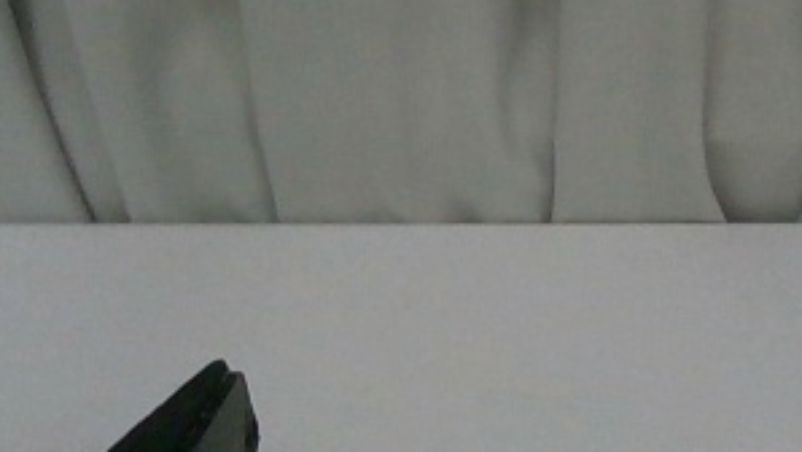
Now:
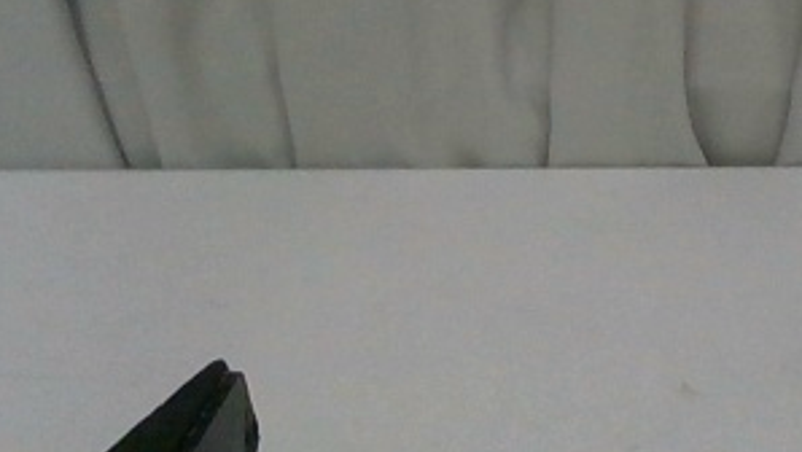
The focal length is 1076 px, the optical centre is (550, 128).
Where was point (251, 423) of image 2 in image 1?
on the gripper
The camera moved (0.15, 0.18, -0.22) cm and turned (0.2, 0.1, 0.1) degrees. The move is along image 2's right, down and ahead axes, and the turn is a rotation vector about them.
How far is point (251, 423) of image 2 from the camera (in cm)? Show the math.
Same point in image 1: it moves with the camera, so can't triangulate
Depth by eye ≈ 10.4 cm
